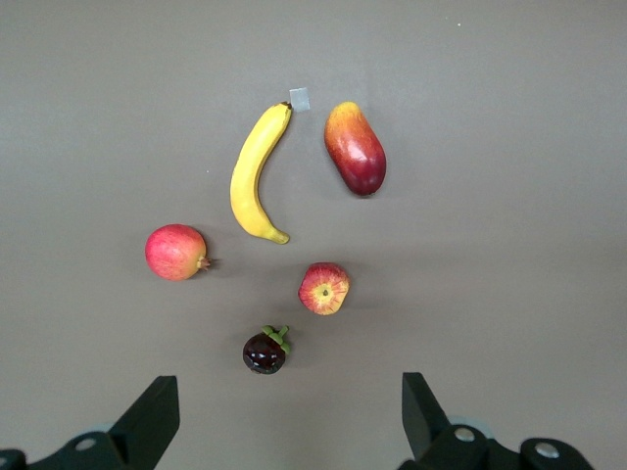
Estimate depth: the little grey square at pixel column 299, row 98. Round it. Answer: Depth: 0.51m.
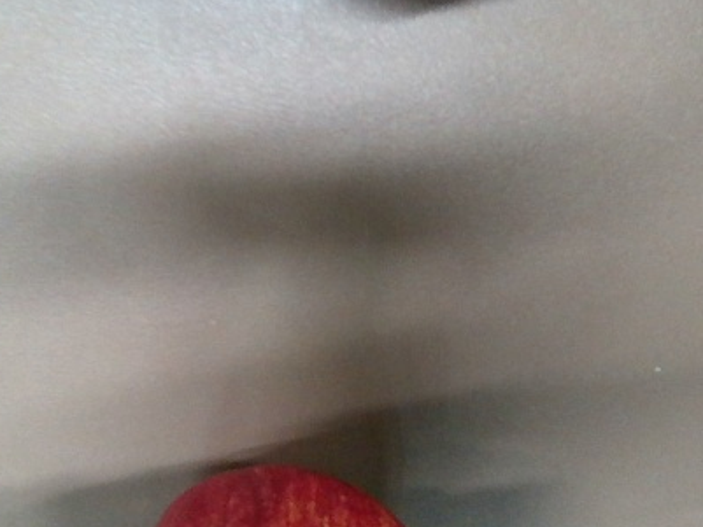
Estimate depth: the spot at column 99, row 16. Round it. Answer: Depth: 0.13m.
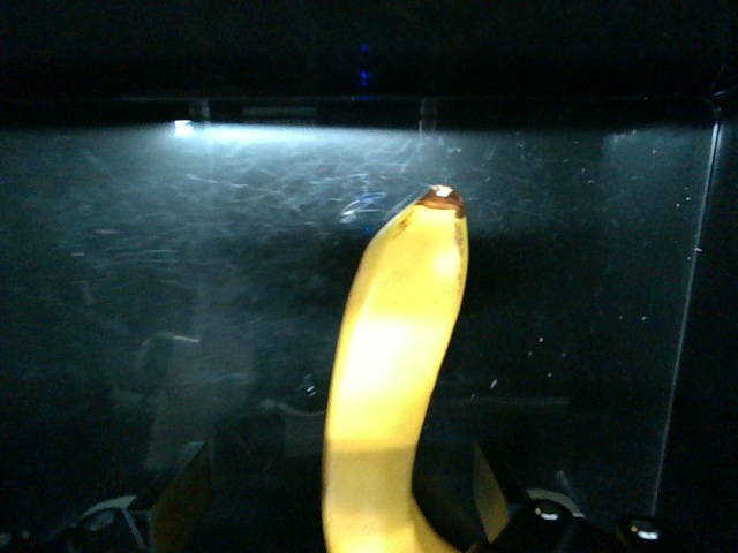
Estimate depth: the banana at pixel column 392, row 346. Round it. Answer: Depth: 0.14m.
